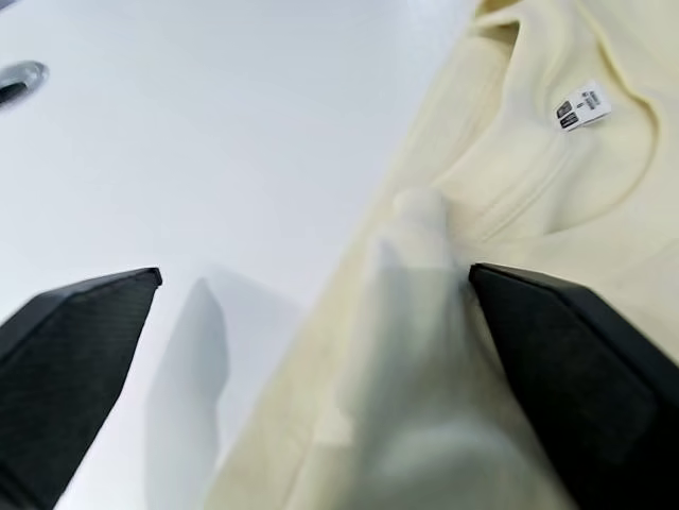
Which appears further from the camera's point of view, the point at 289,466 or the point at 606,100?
the point at 606,100

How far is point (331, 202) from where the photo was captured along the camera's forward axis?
0.131 metres

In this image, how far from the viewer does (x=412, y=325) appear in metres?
0.083

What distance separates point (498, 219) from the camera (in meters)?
0.108

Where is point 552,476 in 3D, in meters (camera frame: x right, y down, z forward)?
(0.045, 0.044, 0.068)

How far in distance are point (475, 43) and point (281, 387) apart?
16.9cm

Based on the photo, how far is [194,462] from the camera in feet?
0.292

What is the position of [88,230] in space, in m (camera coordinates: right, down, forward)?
(-0.105, -0.016, 0.135)

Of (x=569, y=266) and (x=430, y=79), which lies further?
(x=430, y=79)

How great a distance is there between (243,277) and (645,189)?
0.460ft

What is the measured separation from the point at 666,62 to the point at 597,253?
4.05 inches

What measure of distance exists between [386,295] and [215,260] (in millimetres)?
69

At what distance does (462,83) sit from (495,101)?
0.019 meters

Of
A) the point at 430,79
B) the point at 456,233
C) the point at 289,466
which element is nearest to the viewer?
the point at 289,466

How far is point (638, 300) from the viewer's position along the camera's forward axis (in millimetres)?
91

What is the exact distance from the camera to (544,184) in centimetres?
10.9

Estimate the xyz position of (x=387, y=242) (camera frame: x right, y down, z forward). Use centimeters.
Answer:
(1.4, -0.8, 9.4)

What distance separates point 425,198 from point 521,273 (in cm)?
4.0

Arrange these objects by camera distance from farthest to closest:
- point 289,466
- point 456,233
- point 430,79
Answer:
point 430,79 > point 456,233 > point 289,466

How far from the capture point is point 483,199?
0.363 ft

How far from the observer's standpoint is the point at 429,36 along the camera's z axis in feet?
0.599

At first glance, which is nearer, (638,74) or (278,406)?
(278,406)

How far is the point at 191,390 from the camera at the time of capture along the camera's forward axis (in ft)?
0.323
